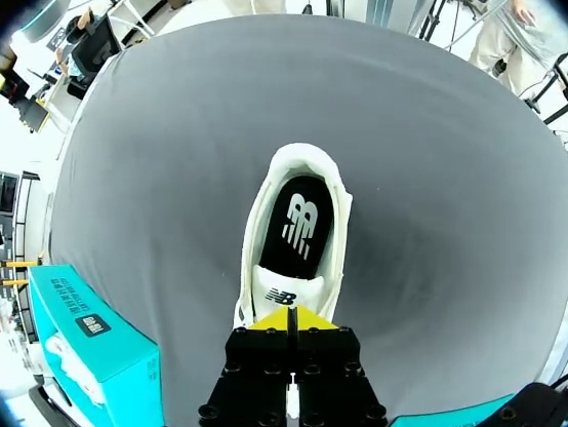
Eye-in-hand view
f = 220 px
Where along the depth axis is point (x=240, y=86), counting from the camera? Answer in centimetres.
28.7
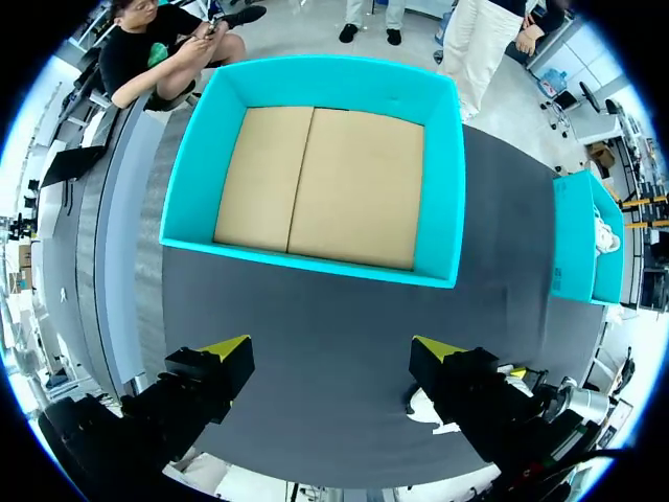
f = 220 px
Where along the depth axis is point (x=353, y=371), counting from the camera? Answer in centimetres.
36.3
